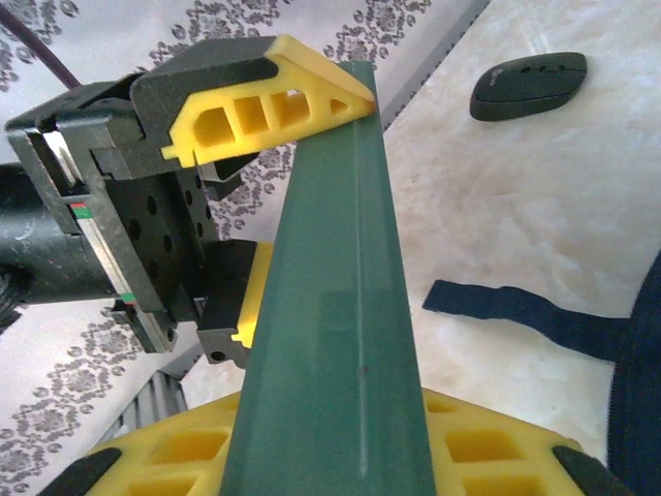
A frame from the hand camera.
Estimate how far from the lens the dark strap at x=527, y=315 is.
233 millimeters.
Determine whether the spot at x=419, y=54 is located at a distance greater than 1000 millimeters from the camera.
No.
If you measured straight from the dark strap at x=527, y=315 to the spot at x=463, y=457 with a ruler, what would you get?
186 millimeters.
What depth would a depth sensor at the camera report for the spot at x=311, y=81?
114 millimeters.
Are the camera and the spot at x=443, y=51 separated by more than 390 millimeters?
Yes.
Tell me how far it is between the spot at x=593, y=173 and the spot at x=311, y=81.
242 millimeters.
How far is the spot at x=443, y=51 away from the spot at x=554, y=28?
206 millimeters.
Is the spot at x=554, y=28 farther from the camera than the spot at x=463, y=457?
Yes.
